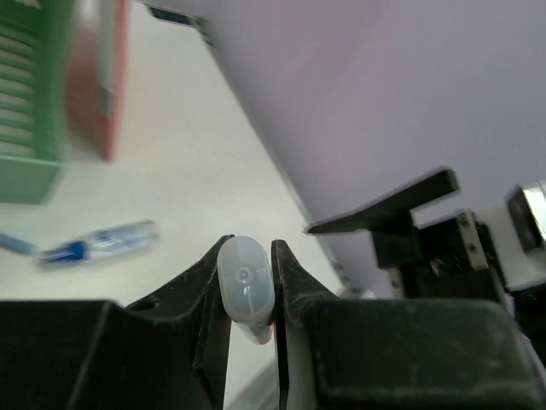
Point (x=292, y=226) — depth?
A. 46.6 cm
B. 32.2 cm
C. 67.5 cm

C.

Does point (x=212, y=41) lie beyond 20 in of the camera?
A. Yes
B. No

A.

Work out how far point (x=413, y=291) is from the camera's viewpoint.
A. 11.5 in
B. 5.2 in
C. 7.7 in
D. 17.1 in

A.

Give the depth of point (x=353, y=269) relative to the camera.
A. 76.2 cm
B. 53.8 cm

A.

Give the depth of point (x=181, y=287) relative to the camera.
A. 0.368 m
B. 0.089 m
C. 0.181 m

B.

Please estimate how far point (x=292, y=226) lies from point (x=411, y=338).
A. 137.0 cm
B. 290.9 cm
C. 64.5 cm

C.

